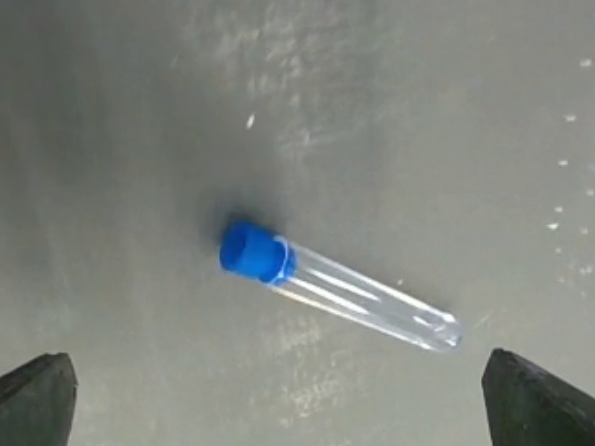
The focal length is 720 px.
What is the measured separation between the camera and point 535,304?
24.4cm

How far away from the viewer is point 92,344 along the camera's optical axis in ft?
0.597

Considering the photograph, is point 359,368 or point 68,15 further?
point 359,368

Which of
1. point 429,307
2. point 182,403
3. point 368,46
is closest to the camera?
point 368,46

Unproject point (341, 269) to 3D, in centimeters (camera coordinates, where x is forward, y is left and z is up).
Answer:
(20.3, -1.2, -1.3)

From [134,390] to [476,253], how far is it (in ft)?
0.362

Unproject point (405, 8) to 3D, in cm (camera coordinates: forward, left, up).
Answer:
(17.4, -2.5, 5.1)

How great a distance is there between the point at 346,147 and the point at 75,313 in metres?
0.080

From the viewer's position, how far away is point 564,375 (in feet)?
0.891

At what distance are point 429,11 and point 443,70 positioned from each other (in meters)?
0.016

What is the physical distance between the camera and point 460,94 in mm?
192

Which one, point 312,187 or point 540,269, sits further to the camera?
point 540,269

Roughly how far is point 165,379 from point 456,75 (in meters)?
0.113

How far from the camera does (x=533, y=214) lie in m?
0.224

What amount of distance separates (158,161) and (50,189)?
2.5 cm

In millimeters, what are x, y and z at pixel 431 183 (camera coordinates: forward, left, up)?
(202, -37, 11)

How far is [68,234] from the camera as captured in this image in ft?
0.545

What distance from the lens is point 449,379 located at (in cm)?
24.5

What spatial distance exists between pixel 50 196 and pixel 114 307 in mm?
35

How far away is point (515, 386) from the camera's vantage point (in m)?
0.129

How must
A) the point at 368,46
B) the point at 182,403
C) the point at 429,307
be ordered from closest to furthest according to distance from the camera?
the point at 368,46, the point at 182,403, the point at 429,307

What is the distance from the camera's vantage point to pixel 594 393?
28.5 cm

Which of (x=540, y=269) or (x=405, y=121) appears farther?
(x=540, y=269)
